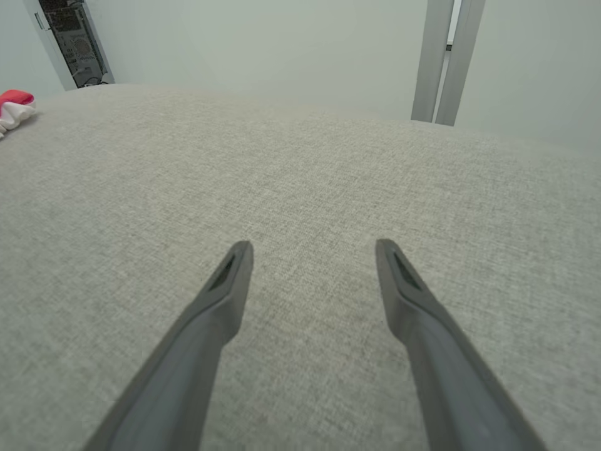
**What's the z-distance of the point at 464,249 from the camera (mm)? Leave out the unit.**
131

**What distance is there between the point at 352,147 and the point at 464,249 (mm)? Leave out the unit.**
113

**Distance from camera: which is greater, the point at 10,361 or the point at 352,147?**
point at 352,147

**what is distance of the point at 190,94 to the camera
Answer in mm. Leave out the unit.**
365

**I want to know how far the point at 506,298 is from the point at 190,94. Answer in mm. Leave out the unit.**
375

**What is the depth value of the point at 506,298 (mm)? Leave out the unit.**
111

